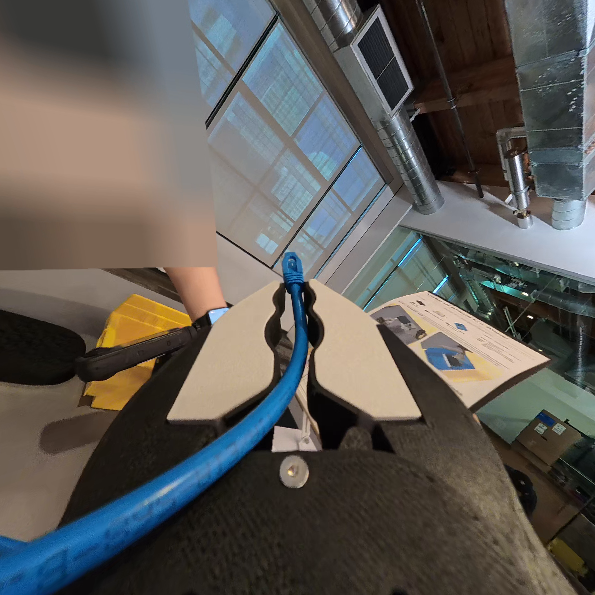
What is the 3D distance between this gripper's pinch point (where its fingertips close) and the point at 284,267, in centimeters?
1.2

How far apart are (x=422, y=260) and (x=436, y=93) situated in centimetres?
295.1

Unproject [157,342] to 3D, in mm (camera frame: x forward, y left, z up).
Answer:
(295, 165, -53)

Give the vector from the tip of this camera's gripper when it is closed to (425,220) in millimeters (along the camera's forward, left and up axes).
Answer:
(3231, -1739, 1039)

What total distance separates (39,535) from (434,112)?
402.9 centimetres

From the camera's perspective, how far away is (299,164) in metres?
3.067

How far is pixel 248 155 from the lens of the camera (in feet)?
9.092

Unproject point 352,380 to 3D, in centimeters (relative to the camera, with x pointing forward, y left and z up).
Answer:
(7.4, -1.6, -2.5)

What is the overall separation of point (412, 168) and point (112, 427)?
3.470 meters

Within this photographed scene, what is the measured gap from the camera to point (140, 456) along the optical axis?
56 mm

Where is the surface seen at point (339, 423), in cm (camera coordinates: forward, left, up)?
(7.0, -1.2, -3.5)

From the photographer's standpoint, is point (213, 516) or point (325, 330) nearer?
point (213, 516)

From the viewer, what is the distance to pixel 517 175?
2070 millimetres

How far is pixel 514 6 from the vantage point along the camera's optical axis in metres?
1.239

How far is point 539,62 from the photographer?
1375mm

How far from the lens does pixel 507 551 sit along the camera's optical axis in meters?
0.041

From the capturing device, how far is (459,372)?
0.446m

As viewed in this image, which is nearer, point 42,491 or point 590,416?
point 42,491

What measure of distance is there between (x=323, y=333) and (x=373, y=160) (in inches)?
153.46

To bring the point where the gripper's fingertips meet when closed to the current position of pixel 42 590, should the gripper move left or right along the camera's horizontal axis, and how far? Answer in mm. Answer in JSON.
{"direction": "left", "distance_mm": 37}

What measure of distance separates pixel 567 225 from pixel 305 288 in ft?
10.757

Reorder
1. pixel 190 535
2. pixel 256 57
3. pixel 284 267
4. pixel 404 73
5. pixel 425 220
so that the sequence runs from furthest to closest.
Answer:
pixel 425 220 > pixel 256 57 > pixel 404 73 > pixel 284 267 > pixel 190 535

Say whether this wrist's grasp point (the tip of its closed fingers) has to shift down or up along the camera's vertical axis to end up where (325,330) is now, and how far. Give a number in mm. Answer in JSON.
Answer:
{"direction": "down", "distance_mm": 19}

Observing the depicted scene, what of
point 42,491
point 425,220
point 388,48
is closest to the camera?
point 42,491

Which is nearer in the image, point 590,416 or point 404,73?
point 404,73

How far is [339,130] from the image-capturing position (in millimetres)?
3081

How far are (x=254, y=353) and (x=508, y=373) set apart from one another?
1.703 ft
